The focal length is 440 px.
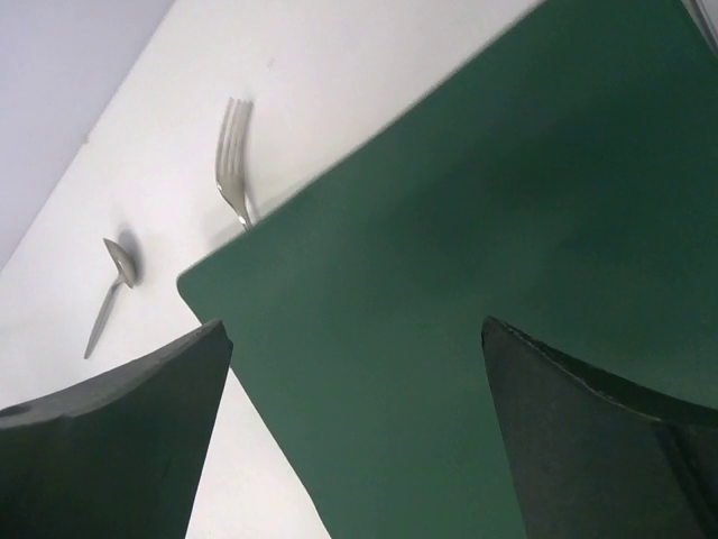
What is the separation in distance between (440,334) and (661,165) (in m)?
0.119

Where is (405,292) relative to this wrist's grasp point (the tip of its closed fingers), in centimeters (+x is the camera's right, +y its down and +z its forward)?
(2.5, -0.9, 8.2)

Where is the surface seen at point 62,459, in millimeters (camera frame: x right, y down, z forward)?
(-45, 28, 66)

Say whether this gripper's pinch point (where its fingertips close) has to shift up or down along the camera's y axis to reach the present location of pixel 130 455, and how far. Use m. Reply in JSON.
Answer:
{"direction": "down", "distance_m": 0.018}

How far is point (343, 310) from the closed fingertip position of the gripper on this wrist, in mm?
109

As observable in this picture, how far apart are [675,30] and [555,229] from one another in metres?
0.076

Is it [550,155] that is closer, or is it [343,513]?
[550,155]

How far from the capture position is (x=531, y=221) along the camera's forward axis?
7.27 inches

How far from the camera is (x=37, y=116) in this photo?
346 millimetres

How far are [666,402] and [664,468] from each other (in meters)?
0.023

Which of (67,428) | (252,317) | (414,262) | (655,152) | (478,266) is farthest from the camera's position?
(252,317)

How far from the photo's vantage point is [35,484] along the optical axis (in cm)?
6.1

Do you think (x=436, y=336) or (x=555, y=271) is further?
(x=436, y=336)

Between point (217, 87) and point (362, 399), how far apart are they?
0.730 feet

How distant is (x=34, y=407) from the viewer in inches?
3.02

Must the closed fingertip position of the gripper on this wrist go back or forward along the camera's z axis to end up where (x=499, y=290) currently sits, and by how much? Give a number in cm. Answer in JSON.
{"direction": "forward", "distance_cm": 4.7}

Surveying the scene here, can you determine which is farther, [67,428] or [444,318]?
[444,318]

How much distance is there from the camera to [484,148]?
19.2cm

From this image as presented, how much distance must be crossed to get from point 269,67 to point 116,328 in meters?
0.328

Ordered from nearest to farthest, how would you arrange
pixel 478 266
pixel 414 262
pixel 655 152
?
1. pixel 655 152
2. pixel 478 266
3. pixel 414 262

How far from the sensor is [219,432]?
37.7 centimetres

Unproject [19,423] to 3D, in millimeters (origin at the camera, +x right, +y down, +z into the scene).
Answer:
(-49, 21, 63)

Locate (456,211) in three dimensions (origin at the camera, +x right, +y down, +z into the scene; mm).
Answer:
(45, -30, 206)

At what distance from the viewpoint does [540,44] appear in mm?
171

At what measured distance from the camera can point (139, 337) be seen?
1.388 feet

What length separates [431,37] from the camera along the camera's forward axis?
197 millimetres

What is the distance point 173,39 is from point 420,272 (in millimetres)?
242
